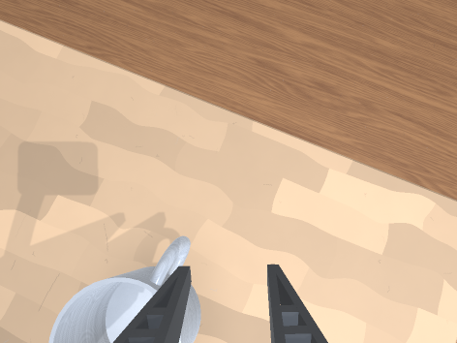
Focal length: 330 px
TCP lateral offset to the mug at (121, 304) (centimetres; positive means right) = -11.0
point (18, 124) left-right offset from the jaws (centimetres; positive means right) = -22.6
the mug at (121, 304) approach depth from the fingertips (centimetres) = 14.0
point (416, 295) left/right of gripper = right
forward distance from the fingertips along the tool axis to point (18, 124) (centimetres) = 23.4
